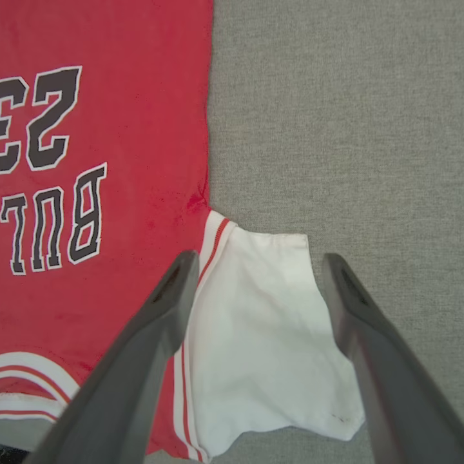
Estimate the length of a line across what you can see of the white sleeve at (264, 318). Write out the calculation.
Actual size ≈ 12.1 cm
Endpoints: (253, 233), (279, 428)
Size in pixels = √((279 − 253)² + (428 − 233)²) = 197 px
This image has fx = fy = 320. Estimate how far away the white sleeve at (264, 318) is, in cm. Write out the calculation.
Distance = focal length × actual size / size in pixels = 320 × 12.1 / 197 = 19.7 cm
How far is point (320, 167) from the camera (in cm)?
19.7
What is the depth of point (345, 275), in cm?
9.4
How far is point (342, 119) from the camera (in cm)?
19.7
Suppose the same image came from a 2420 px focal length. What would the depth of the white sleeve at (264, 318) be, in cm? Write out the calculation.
Distance = focal length × actual size / size in pixels = 2420 × 12.1 / 197 = 148.6 cm
